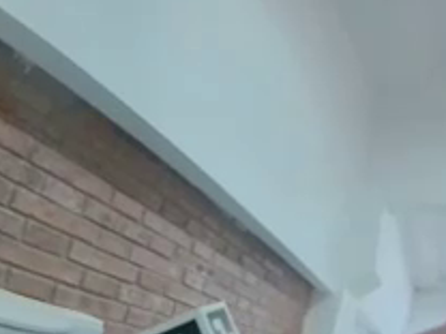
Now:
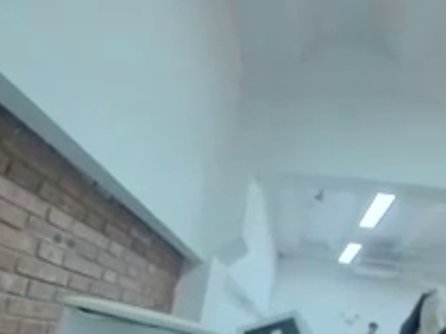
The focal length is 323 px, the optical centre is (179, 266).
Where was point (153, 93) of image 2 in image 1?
[284, 133]
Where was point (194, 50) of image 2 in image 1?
[320, 86]
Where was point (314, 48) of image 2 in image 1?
[440, 68]
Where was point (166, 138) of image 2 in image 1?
[298, 174]
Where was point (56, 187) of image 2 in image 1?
[201, 223]
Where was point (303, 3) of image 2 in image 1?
[422, 25]
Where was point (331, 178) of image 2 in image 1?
out of view
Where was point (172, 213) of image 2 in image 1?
[304, 245]
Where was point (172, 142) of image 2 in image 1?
[304, 177]
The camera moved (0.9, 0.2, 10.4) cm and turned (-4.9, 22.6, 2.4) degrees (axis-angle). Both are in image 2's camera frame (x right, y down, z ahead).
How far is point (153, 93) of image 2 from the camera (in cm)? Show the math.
Match in image 1: (284, 133)
Lens distortion: too large to triangulate
Depth by eye ≈ 112.6 cm
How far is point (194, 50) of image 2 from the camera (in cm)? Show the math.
Match in image 1: (320, 86)
Lens distortion: too large to triangulate
Depth by eye ≈ 141.9 cm
